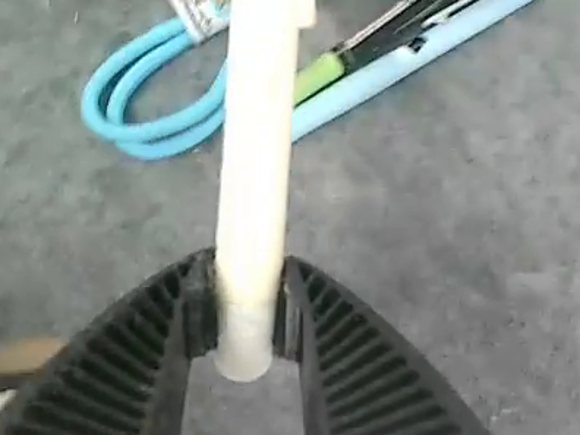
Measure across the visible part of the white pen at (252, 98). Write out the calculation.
Actual size ~ 1.2 cm
Opposite edges: (226, 97), (292, 101)
Size in the image = sqrt((292 - 226)**2 + (101 - 97)**2) = 66 px
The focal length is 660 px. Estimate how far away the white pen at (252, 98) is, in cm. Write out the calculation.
Distance from the camera = focal length * actual size / size in the image = 660 * 1.2 / 66 = 12.0 cm
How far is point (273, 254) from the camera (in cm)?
12.7
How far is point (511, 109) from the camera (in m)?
0.27
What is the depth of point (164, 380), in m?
0.10
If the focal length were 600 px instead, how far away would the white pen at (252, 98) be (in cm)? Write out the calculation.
Distance from the camera = focal length * actual size / size in the image = 600 * 1.2 / 66 = 10.9 cm
